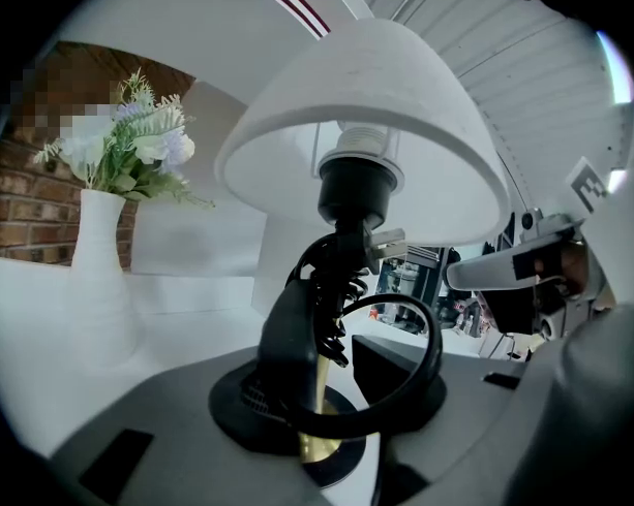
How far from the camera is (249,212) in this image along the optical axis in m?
0.602

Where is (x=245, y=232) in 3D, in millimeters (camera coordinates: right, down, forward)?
(-289, -82, 602)

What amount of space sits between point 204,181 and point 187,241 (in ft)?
0.849

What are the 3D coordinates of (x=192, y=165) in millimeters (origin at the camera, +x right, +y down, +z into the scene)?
(-535, -378, 524)

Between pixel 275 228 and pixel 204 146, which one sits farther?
pixel 204 146

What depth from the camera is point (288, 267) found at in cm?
32.7

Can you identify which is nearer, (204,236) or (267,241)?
(267,241)

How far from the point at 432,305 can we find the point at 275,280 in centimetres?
145.2

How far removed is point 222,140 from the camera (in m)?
0.552

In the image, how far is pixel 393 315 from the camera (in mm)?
997

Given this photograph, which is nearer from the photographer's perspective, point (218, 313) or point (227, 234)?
point (218, 313)

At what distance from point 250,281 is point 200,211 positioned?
43.1 centimetres

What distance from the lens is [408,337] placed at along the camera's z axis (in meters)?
0.362

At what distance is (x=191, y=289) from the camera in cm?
27.2

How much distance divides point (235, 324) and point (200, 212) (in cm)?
52.1

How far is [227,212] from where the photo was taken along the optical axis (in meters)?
0.579

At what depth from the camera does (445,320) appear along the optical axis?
1.447 meters
